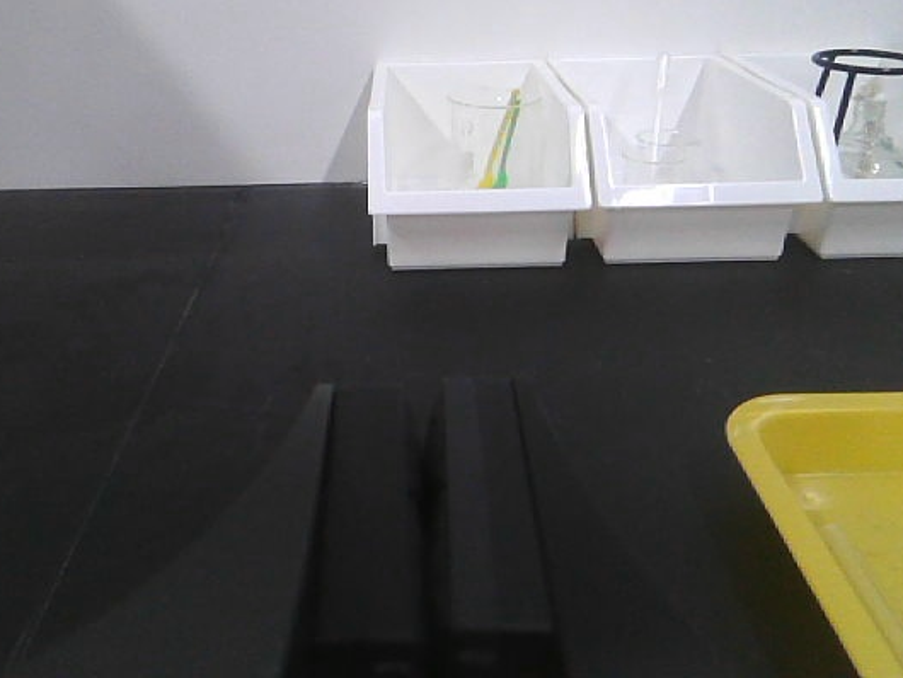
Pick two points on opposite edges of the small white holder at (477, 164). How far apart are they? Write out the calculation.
Real size ~ 15.3 cm
Endpoints: (368, 166), (586, 163)
Size in pixels = sqrt((586 - 368)**2 + (166 - 163)**2) = 218 px
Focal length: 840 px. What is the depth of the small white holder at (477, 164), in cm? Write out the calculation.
Distance from the camera = focal length * real size / size in pixels = 840 * 15.3 / 218 = 59.0 cm
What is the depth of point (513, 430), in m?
0.100
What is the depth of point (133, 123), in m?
0.786
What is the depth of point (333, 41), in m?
0.762
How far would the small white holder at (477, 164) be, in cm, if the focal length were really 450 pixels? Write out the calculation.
Distance from the camera = focal length * real size / size in pixels = 450 * 15.3 / 218 = 31.6 cm
